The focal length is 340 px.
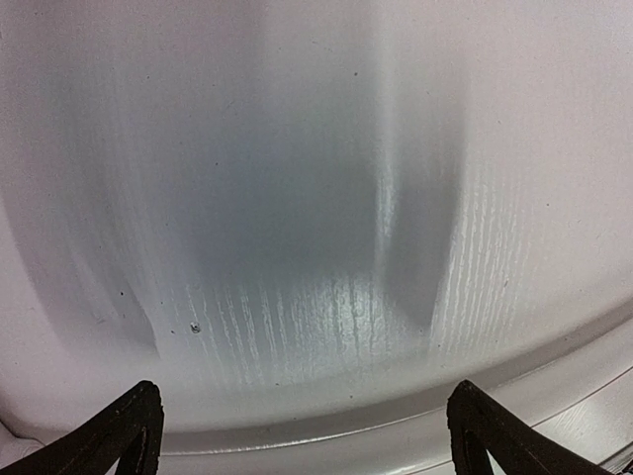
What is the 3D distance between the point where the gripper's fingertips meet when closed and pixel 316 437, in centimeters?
5.6

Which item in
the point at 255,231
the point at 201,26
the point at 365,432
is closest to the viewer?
the point at 201,26

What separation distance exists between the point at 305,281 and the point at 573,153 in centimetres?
10.1

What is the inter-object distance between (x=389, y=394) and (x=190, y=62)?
134 mm

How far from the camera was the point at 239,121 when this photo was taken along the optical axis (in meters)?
0.08

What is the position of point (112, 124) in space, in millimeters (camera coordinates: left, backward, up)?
(52, -77, 29)

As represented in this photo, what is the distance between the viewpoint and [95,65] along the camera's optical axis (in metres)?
0.07

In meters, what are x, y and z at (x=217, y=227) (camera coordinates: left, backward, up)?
(0.025, -0.090, 0.001)

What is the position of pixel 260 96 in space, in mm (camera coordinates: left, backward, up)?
(12, -78, 33)

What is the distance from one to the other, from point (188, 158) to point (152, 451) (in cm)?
8.8

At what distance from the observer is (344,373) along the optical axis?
11.6 centimetres

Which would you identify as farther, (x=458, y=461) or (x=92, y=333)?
(x=92, y=333)

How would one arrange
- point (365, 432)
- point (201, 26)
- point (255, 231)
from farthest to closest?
1. point (365, 432)
2. point (255, 231)
3. point (201, 26)

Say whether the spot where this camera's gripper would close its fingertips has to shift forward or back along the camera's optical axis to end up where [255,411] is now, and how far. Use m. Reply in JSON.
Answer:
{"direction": "forward", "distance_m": 0.028}

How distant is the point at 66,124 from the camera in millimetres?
75

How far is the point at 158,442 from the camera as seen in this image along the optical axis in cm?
8.7

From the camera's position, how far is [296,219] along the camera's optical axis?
0.09 m

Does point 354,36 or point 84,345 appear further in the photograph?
point 84,345

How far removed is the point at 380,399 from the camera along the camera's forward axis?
12.4 cm

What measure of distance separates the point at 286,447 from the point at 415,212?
0.12m

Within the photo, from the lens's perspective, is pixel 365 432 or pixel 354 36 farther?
pixel 365 432

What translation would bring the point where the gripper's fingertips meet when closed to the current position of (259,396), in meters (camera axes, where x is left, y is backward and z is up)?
(0.019, -0.025, -0.012)

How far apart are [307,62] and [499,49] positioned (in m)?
0.06

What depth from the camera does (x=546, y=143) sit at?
0.285ft

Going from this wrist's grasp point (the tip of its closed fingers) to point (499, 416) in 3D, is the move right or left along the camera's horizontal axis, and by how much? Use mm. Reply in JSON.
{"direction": "right", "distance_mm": 49}

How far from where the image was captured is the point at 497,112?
0.08 metres
